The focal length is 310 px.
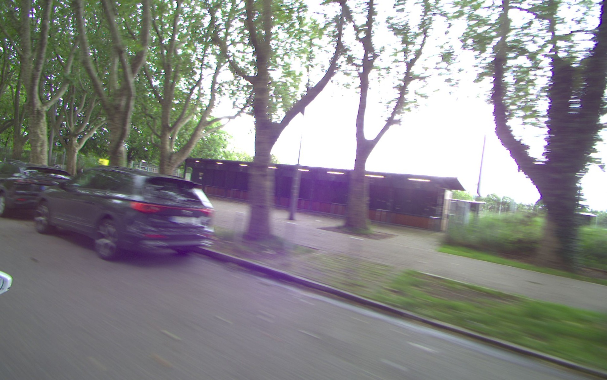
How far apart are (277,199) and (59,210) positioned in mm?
20599

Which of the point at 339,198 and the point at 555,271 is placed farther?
the point at 339,198

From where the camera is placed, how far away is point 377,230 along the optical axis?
16.4 m

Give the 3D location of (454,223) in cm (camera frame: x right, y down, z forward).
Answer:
(727, 118, 1517)

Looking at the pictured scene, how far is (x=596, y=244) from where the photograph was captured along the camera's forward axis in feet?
40.3

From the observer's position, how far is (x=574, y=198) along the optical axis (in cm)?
1010

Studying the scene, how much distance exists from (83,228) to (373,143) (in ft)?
37.5

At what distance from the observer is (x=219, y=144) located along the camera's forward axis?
42.0 meters

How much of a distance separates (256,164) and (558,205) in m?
9.98

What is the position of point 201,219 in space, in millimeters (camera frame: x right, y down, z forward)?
(-2047, 393, 6200)

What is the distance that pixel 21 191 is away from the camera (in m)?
8.18

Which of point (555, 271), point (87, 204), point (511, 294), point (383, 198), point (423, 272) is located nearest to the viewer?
point (87, 204)

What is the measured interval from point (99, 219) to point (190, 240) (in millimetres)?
1715

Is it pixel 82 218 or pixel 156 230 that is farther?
pixel 82 218

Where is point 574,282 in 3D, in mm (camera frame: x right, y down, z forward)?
(7699, 2302, 8916)

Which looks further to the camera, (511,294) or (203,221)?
(511,294)

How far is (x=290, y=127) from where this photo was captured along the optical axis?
27.1 feet

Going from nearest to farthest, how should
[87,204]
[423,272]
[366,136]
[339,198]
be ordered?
[87,204], [423,272], [366,136], [339,198]

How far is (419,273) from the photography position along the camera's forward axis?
734 cm

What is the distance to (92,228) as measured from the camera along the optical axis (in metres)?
5.82

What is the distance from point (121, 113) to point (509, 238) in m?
15.7

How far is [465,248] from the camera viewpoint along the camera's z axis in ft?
41.4

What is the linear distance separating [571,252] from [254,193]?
10321mm
